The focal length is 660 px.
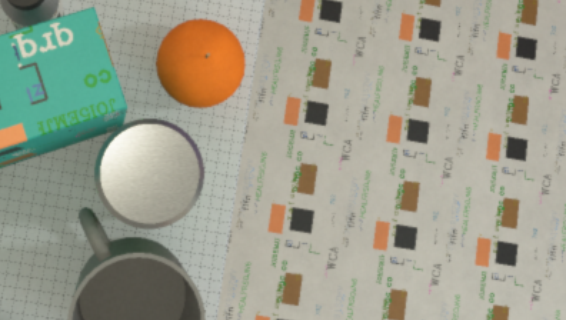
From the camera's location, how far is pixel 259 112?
133.8 centimetres

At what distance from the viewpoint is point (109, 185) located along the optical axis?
424 millimetres

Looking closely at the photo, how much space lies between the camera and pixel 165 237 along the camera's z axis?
1.778ft

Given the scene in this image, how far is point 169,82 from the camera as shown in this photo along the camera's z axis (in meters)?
0.495

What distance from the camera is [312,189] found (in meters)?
1.364
